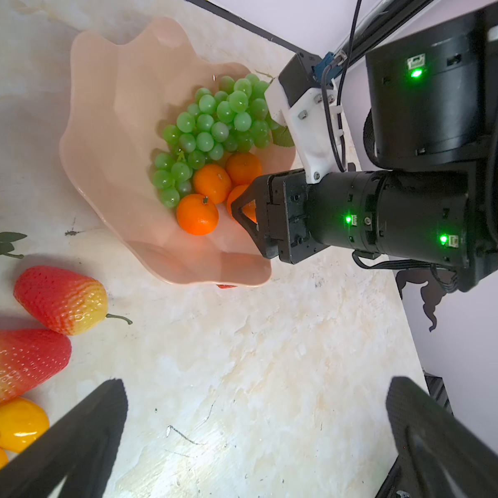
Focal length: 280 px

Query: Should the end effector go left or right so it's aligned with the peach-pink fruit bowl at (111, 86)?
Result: left
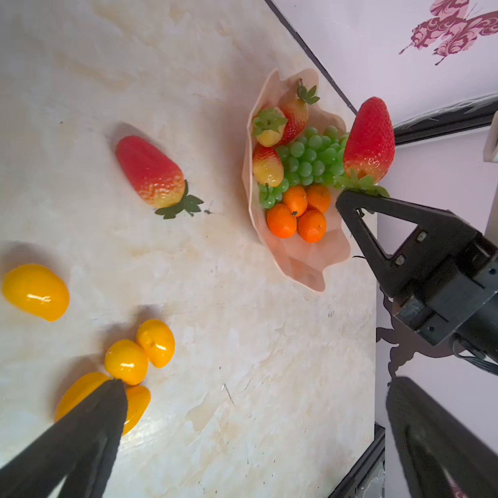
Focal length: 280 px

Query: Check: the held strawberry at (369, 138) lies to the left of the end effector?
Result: nope
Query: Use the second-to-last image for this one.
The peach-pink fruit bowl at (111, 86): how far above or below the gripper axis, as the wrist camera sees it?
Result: up: 9.0 centimetres
